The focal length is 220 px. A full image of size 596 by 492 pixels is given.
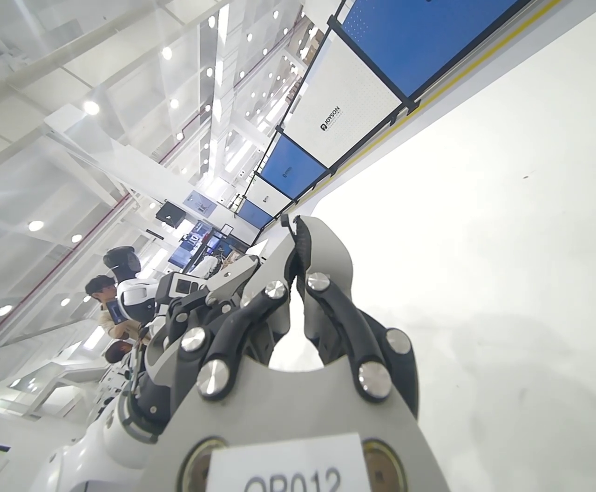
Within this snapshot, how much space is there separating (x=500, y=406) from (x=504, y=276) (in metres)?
0.091

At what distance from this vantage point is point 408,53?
1.745 meters

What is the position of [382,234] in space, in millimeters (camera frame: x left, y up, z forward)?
(-125, 2, 327)

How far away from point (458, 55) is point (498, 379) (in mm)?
2350

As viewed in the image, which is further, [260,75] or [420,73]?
[260,75]

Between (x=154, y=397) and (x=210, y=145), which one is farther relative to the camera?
(x=210, y=145)

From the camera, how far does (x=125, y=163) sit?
3.604 meters

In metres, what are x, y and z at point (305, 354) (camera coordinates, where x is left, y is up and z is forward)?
(-0.006, -0.179, 0.318)

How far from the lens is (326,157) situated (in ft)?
9.797

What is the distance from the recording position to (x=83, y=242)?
4294 mm

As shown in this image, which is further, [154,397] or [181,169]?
[181,169]

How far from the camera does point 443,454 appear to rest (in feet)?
0.449

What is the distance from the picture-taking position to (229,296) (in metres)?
0.181

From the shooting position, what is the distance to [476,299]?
0.567 ft

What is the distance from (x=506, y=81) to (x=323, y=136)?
8.807 ft

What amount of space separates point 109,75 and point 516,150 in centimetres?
492.9

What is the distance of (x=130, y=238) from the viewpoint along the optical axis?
5.071m

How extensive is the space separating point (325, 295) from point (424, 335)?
6.45 inches

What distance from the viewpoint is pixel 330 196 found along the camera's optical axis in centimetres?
66.7

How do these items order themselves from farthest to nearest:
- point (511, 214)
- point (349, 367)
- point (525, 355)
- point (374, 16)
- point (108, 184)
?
1. point (108, 184)
2. point (374, 16)
3. point (511, 214)
4. point (525, 355)
5. point (349, 367)

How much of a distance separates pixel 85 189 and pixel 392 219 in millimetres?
5663

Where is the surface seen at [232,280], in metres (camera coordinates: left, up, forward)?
(0.059, -0.038, 0.179)

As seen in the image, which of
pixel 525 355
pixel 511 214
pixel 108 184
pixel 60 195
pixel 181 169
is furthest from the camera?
pixel 181 169
